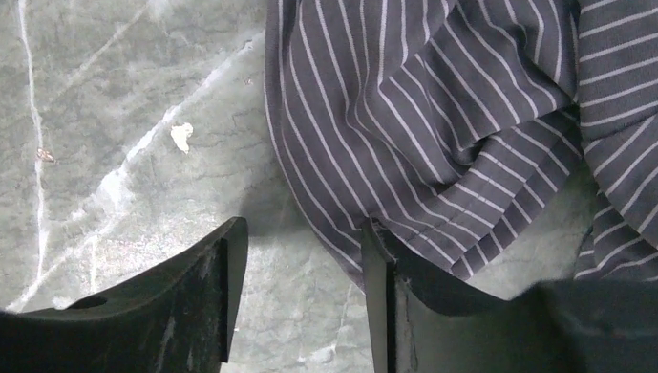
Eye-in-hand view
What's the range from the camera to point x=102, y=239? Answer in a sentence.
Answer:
Looking through the camera, point x=102, y=239 is about 153 mm away.
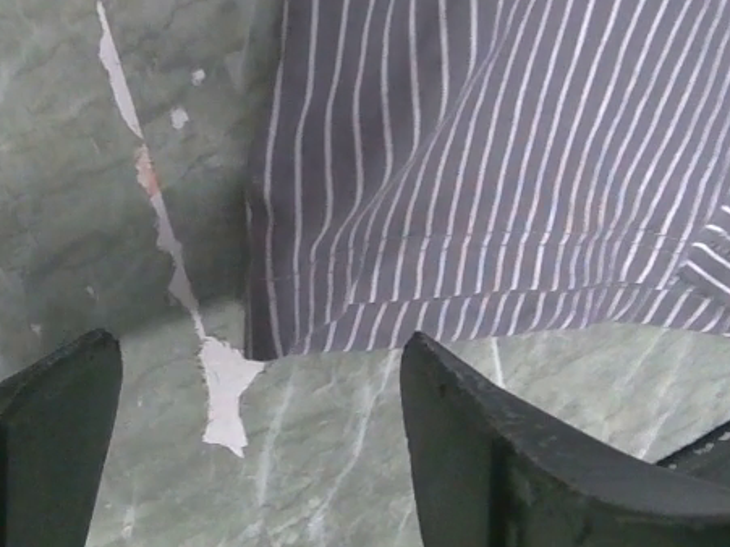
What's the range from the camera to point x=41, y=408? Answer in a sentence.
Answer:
Looking through the camera, point x=41, y=408 is about 99 mm away.
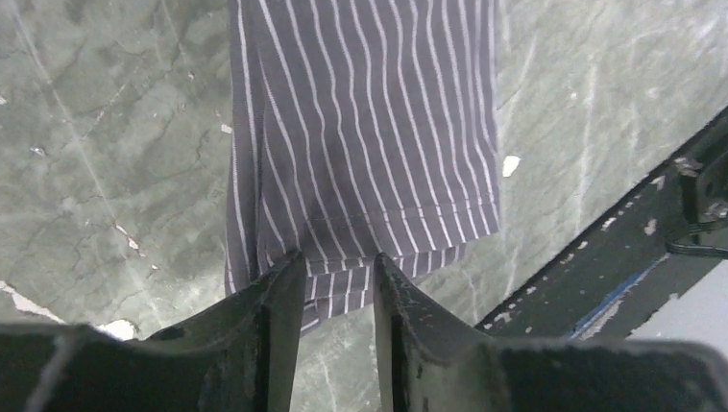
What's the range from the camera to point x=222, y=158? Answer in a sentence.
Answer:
Looking through the camera, point x=222, y=158 is about 137 mm away.
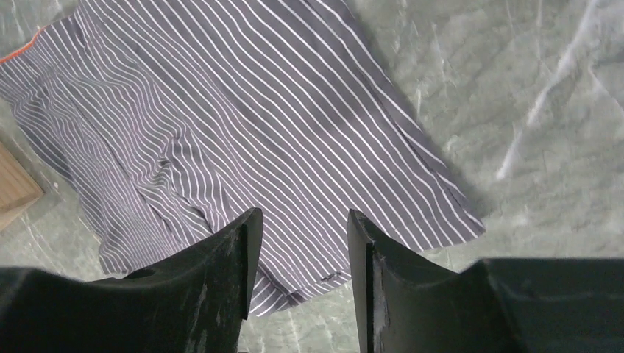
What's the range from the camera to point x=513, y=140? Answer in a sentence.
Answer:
Looking through the camera, point x=513, y=140 is about 143 mm away.
